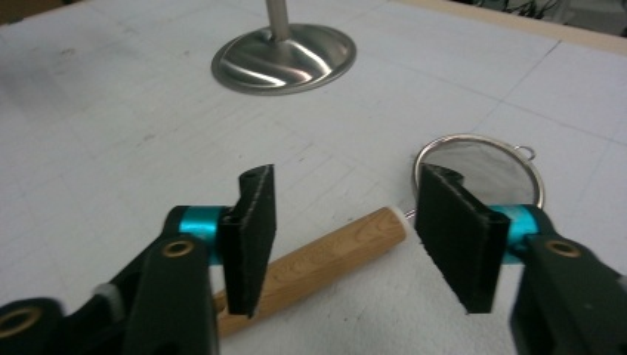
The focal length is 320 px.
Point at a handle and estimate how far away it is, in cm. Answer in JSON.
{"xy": [326, 259], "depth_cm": 15.1}
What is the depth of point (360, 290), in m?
0.156
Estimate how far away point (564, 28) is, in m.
0.324
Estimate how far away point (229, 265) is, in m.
0.073
